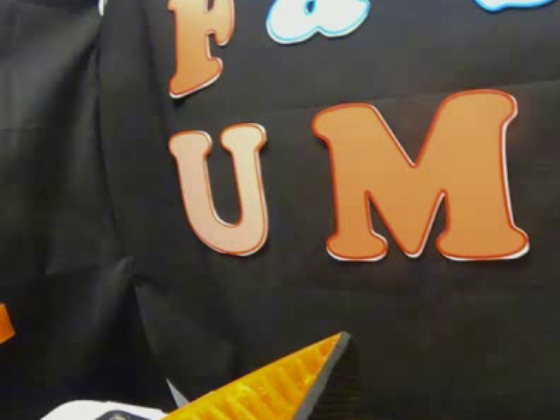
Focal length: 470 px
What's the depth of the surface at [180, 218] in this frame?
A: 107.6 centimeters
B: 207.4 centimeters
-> A
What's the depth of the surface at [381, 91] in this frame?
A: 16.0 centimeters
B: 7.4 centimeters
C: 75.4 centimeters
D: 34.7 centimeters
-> C
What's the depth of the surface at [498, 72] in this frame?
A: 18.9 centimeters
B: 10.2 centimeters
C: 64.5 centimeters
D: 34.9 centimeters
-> C
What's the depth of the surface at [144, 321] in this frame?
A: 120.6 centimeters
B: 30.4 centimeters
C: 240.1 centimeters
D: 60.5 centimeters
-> A
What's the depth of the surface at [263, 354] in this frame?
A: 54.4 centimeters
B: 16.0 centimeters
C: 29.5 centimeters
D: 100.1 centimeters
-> D
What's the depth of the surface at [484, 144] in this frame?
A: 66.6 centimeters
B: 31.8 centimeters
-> A
